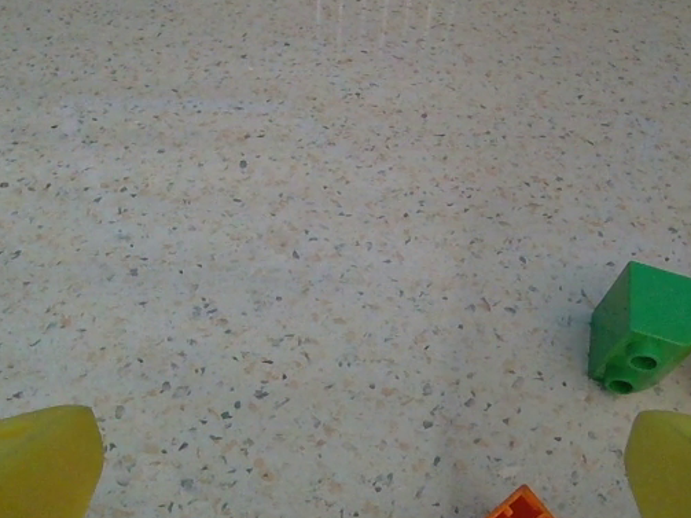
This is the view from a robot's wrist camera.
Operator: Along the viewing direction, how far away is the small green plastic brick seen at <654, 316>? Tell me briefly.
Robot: Approximately 0.159 m.
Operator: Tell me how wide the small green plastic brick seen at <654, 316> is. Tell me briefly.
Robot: Best guess: 0.030 m.
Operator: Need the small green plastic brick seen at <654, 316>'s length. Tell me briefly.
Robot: I'd guess 0.043 m.
